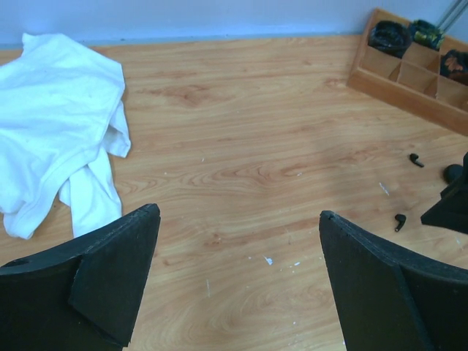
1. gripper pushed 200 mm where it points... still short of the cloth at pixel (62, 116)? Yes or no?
Yes
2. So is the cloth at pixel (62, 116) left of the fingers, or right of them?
left
